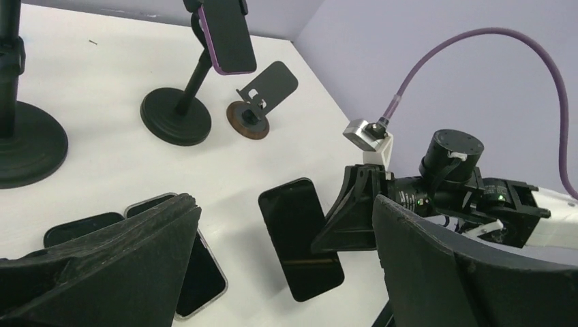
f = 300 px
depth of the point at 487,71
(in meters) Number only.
0.666

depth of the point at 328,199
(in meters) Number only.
0.605

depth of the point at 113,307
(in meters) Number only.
0.081

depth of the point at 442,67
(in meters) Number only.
0.717

